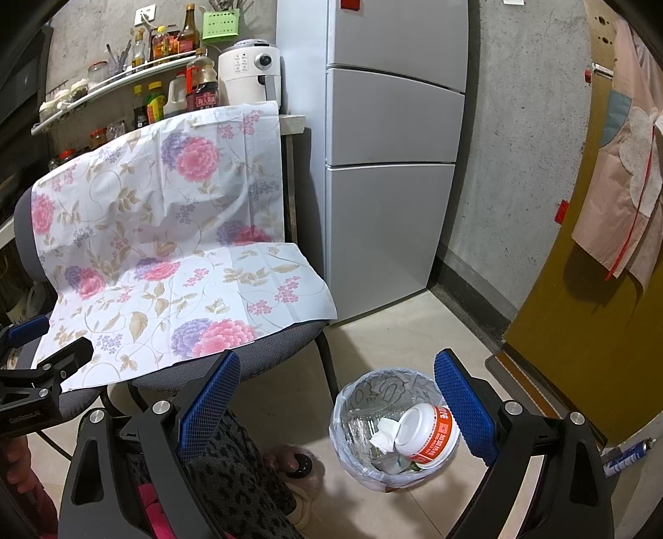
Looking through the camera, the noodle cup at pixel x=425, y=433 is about 15 inches away.
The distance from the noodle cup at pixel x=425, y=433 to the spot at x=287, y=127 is 32 inches.
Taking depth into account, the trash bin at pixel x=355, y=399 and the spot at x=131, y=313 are 20 inches apart.
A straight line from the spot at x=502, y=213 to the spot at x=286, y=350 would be 34 inches long.
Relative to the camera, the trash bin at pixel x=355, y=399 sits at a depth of 21 inches.
